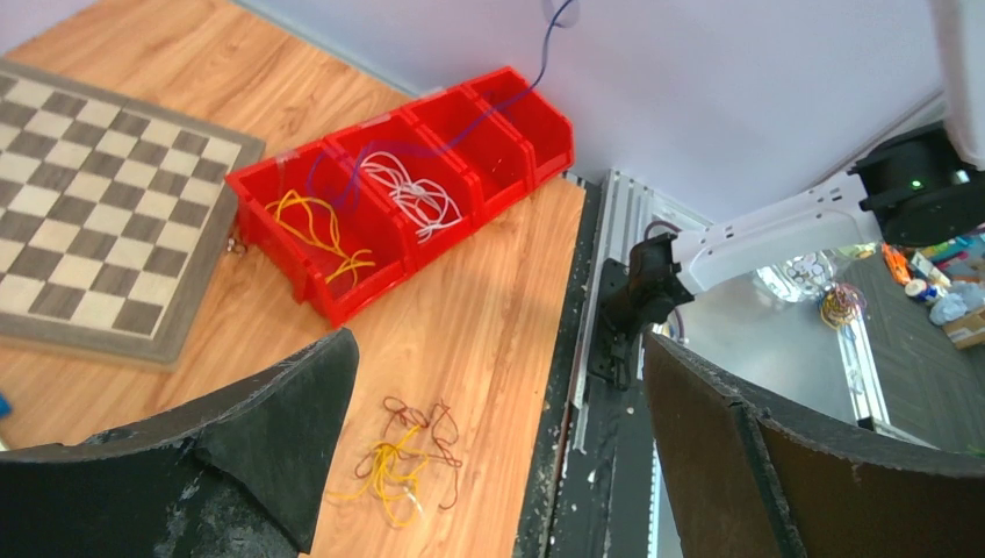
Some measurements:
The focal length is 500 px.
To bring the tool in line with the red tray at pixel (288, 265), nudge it left.
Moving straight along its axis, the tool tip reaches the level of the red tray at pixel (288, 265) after 26 centimetres.
